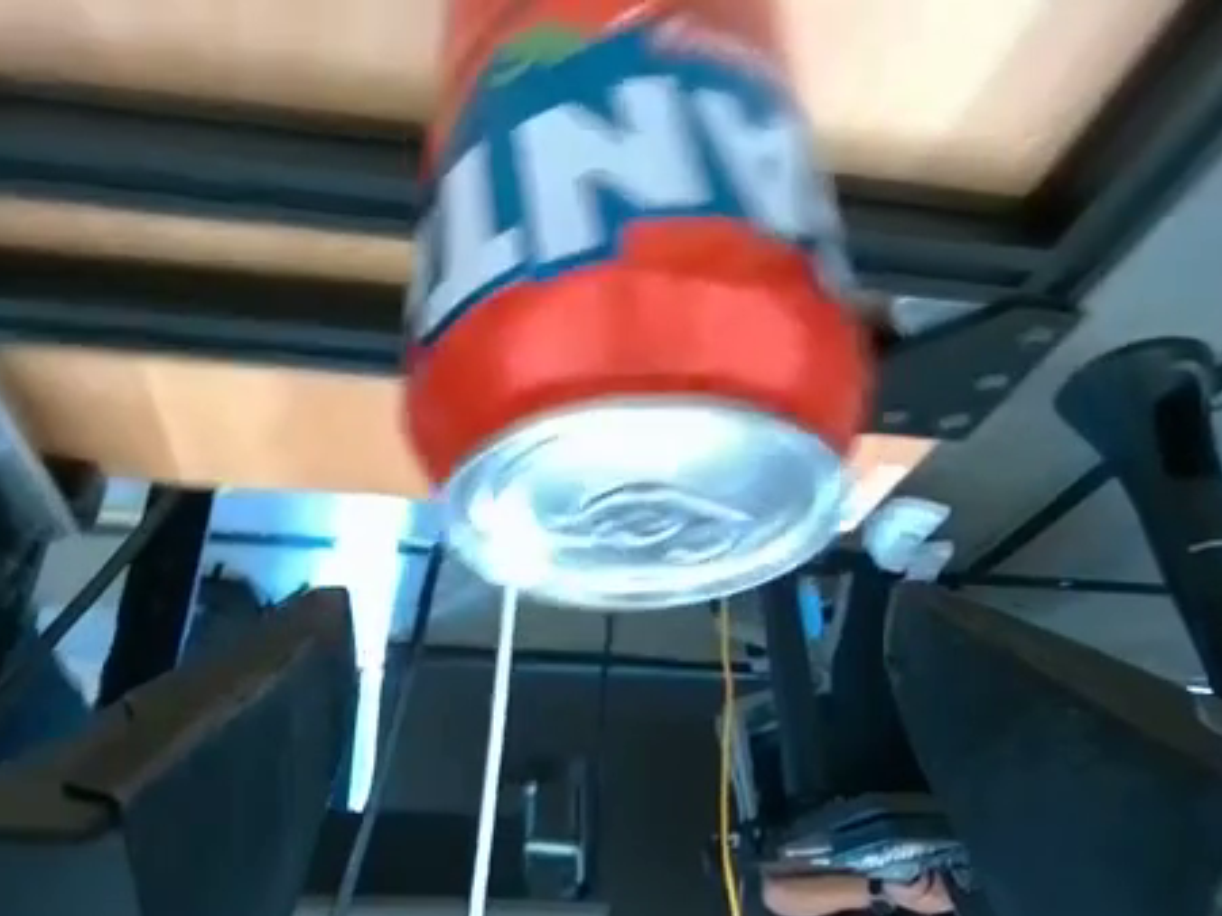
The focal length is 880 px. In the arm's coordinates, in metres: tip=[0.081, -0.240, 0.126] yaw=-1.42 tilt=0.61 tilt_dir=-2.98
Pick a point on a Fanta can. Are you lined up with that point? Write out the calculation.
Fanta can: pixel (635, 323)
Going straight down, the gripper lands at: (598, 511)
Gap right in the picture ≈ 0.003 m
Gap up in the picture ≈ 0.026 m
Picture right, in the arm's axes = (cos(yaw), sin(yaw)) = (cos(-1.42), sin(-1.42)) = (0.150, -0.989)
Picture up, in the arm's axes = (-sin(yaw), cos(yaw)) = (0.989, 0.150)
Move = gap right × picture right + gap up × picture up = 0.003 × (0.150, -0.989) + 0.026 × (0.989, 0.150) = (0.026, 0.001) m
Target = tip + move = (0.081, -0.240) + (0.026, 0.001) = (0.107, -0.239) m
Distance to move = √(0.026² + 0.001²) = 0.026 m
Lined up (within 0.02 m)? 0.026 ≥ 0.02, so no
